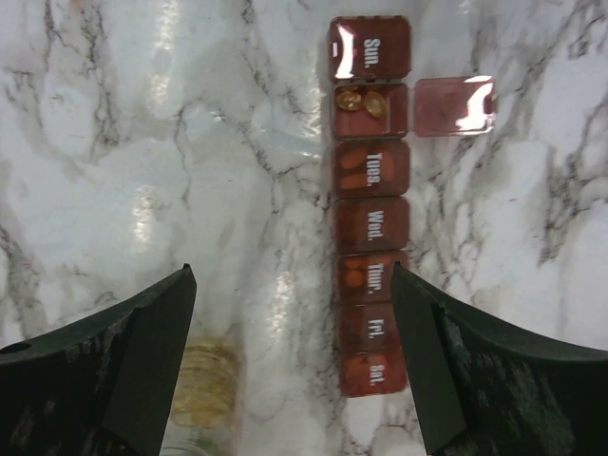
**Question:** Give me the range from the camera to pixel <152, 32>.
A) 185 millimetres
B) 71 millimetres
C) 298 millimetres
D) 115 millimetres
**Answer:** A

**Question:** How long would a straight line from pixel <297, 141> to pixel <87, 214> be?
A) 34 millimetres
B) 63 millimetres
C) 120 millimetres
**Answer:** C

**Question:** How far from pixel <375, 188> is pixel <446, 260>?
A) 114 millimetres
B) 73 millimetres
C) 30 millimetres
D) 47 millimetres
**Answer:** B

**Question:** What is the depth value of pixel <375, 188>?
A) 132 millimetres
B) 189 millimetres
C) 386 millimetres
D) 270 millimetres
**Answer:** B

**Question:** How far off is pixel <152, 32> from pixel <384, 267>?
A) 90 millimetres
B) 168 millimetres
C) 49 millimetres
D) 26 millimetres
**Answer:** B

